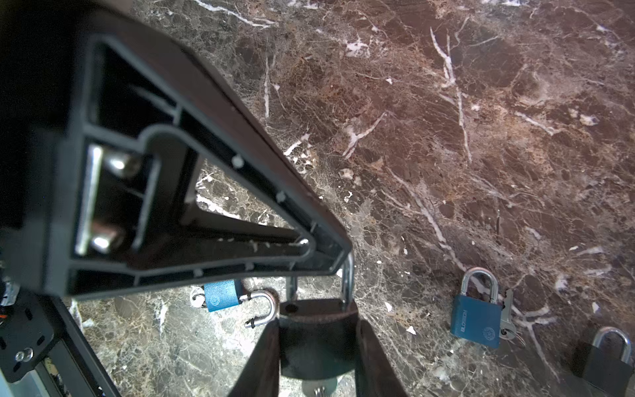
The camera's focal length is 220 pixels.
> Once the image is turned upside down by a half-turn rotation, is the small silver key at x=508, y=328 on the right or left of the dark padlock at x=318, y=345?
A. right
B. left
B. left
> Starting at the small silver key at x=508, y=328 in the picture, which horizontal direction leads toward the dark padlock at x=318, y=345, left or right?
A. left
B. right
A. left
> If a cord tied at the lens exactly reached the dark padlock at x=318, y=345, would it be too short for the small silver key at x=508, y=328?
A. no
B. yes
B. yes
